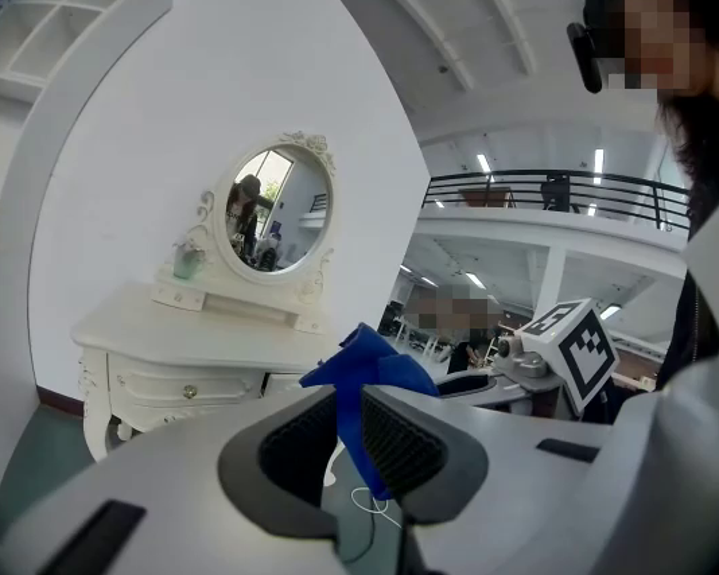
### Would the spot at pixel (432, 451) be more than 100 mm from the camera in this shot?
no

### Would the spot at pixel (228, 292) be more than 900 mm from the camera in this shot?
no

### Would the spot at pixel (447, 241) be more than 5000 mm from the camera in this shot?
no

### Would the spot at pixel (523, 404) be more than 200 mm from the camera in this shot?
no

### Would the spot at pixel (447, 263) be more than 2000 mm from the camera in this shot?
yes

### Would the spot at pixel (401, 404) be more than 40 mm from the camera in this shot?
yes

